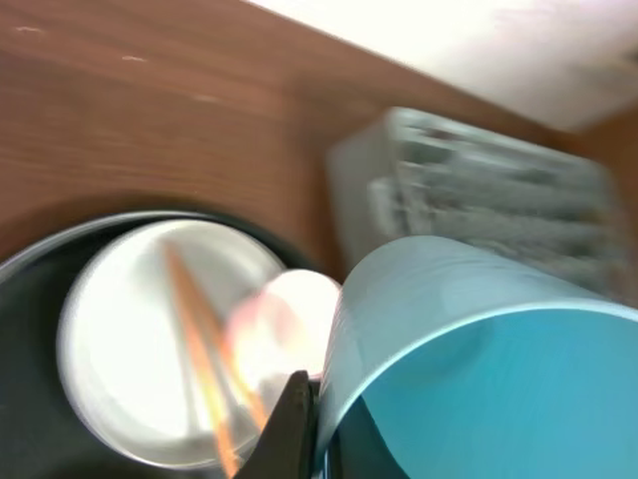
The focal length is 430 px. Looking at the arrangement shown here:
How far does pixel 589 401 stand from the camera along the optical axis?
0.327 feet

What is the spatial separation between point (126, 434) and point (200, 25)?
383 millimetres

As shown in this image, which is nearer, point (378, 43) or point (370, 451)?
point (370, 451)

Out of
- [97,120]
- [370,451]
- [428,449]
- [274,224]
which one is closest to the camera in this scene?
[370,451]

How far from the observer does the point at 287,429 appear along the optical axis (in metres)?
0.069

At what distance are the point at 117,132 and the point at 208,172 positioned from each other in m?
0.082

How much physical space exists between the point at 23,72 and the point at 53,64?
0.079 feet

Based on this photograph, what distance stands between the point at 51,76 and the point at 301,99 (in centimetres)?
24.8

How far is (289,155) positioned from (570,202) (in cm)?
44.2

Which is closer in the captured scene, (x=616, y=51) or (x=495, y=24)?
(x=495, y=24)

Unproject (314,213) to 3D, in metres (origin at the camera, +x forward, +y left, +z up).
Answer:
(0.462, 0.005, 0.028)

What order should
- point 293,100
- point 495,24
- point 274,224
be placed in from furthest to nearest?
point 495,24 > point 293,100 > point 274,224

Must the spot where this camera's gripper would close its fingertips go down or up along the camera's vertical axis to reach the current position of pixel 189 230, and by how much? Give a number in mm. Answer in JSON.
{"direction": "up", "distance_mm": 41}

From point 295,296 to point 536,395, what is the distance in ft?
0.724

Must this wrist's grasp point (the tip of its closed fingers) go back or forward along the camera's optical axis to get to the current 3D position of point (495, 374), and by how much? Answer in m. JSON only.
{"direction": "forward", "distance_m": 0.026}

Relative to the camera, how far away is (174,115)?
1.314 feet

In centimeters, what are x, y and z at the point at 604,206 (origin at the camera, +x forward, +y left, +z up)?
(69.3, -46.7, 5.3)

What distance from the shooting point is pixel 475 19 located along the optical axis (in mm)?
566

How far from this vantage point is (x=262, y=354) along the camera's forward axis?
376mm

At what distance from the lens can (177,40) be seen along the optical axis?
424 millimetres

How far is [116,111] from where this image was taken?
370 millimetres

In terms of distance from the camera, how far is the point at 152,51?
40.5 cm

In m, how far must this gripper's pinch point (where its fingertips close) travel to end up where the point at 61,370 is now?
0.252

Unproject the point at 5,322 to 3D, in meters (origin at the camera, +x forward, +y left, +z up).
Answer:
(0.284, 0.206, -0.055)

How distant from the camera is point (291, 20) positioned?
524 millimetres

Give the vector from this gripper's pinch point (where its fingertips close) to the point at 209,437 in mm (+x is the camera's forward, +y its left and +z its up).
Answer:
(236, 85, -118)

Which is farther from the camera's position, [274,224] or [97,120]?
[274,224]
